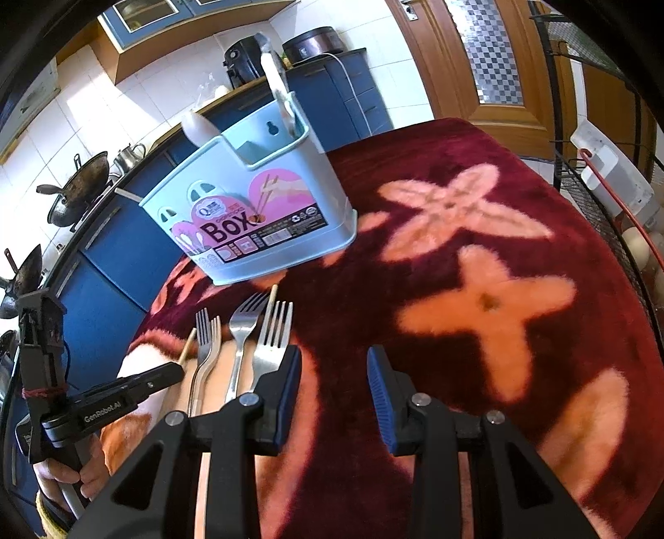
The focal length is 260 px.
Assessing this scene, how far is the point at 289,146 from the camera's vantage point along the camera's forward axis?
161mm

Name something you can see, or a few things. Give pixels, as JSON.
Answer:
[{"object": "plastic container", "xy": [614, 183]}]

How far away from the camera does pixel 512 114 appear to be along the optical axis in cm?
83.4

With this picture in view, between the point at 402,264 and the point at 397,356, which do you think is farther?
the point at 402,264

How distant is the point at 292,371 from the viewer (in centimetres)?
10.0

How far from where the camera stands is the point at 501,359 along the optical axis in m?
0.104

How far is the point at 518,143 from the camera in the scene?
0.935 meters

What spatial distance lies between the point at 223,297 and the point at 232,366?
0.334 ft

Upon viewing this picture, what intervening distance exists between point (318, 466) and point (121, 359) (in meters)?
0.808

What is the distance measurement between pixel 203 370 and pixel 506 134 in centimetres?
156.9

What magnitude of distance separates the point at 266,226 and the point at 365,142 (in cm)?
29.0

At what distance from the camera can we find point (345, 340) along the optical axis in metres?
0.156

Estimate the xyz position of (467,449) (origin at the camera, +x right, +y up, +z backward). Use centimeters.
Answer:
(4.3, -5.2, -6.1)

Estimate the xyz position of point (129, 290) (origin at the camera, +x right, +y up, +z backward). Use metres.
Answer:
(-0.596, -0.009, -0.572)

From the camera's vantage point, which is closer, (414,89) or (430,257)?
(430,257)

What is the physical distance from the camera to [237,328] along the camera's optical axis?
0.608 feet

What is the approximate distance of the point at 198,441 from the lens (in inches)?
2.38

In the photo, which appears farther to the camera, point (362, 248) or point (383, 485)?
point (362, 248)
